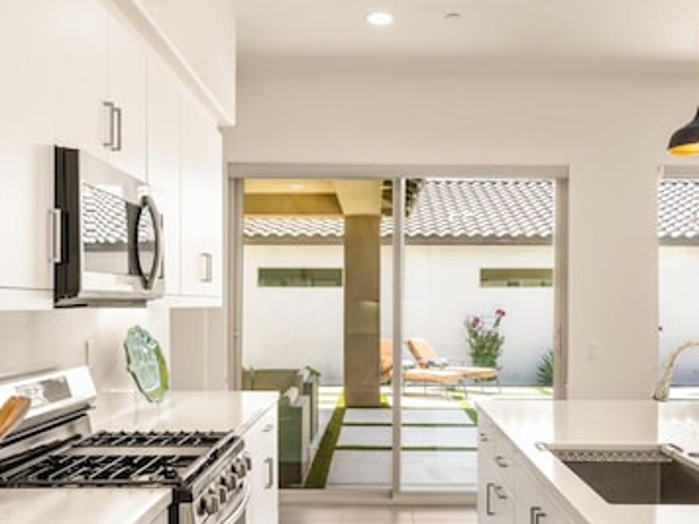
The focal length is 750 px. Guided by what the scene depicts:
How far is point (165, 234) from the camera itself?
2932 mm

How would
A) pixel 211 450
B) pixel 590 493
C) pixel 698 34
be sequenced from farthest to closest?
pixel 698 34
pixel 211 450
pixel 590 493

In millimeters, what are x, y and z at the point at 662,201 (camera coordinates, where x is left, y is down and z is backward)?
(-2191, -423, -5183)

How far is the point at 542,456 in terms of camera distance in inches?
88.5

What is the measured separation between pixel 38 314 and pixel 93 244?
25.9 inches

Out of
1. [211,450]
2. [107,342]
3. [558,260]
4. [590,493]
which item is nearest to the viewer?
[590,493]

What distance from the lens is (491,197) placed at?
526cm

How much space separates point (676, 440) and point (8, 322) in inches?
88.1

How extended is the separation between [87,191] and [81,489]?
2.50 feet

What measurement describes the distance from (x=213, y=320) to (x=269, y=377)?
55 centimetres

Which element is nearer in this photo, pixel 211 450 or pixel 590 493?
pixel 590 493

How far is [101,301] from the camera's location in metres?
2.14

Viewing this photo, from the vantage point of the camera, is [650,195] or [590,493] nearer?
[590,493]

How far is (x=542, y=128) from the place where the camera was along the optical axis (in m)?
5.11

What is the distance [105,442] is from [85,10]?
131 centimetres

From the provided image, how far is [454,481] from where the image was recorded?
16.6 feet

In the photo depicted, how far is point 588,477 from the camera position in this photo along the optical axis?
94.9 inches

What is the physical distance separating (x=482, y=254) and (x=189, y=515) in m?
3.68

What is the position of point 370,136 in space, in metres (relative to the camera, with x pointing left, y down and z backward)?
(-0.14, -0.84, -5.12)

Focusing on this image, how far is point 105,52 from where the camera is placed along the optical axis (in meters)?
2.26

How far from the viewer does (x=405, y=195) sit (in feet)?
17.1

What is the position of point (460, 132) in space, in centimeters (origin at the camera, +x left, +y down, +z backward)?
(-76, -87, -511)

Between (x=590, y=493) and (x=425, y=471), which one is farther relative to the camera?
(x=425, y=471)
